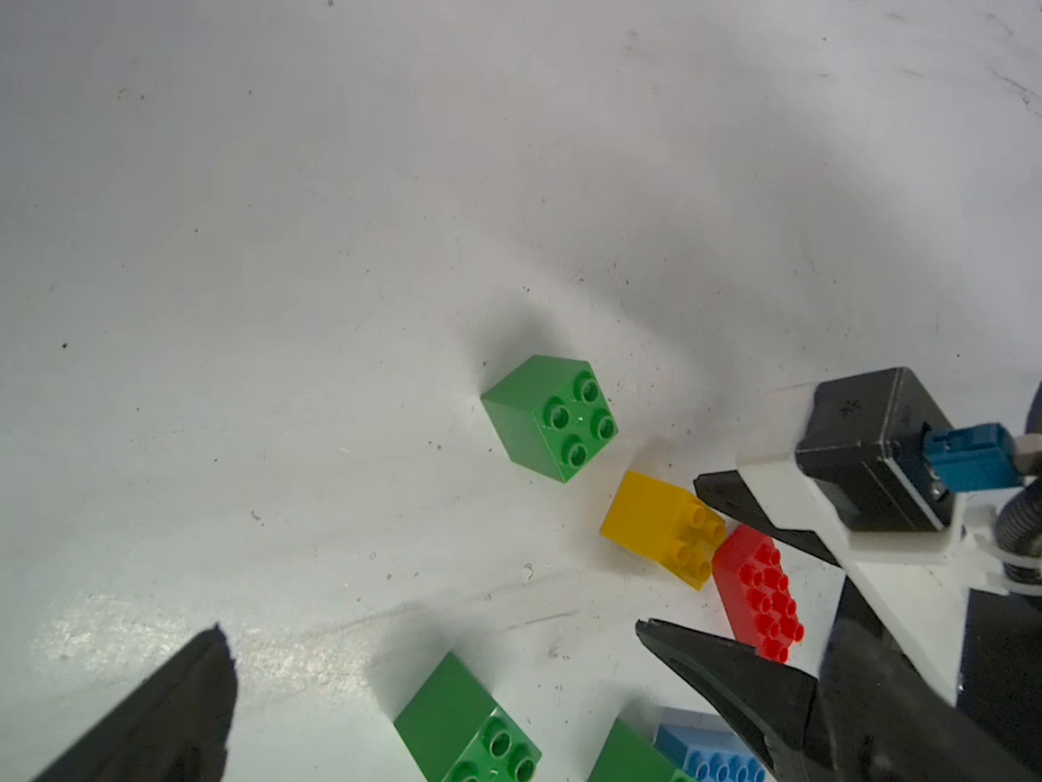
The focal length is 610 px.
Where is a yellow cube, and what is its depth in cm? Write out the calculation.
Location: (661, 524)
Edges: (649, 558), (687, 491)
Span in pixels = √((687 - 649)² + (558 - 491)²) = 77 px
Physical span ≈ 3.1 cm
Distance = focal length · physical span / span in pixels = 610 · 3.1 / 77 = 24.6 cm
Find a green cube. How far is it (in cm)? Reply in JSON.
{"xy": [475, 757], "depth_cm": 20.7}
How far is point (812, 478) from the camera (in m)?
0.165
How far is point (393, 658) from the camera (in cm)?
23.2
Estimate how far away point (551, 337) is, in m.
0.269
